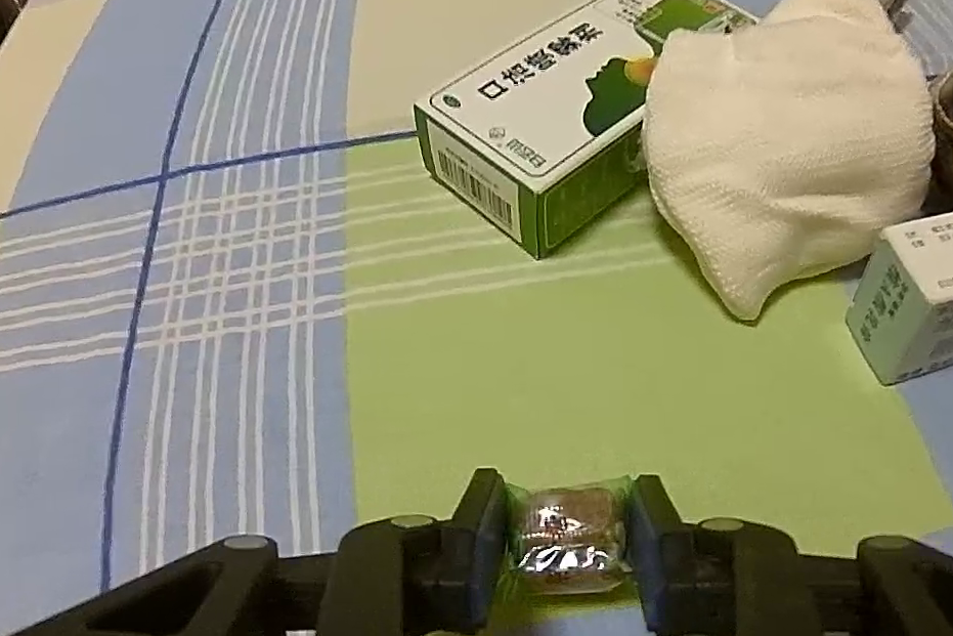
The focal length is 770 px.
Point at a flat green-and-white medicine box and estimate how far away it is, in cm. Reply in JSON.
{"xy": [562, 116], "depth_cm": 22.1}
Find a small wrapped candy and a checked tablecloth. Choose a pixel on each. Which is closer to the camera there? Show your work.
Small wrapped candy: pixel (567, 544), depth ~ 13.6 cm
Checked tablecloth: pixel (234, 290), depth ~ 22.1 cm
Comparison: 13.6 < 22.1
Closer to the camera: small wrapped candy
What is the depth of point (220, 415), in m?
0.195
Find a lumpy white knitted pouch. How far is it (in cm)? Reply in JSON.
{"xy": [787, 157], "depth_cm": 19.8}
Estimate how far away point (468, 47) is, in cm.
29.0
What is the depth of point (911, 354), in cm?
18.7
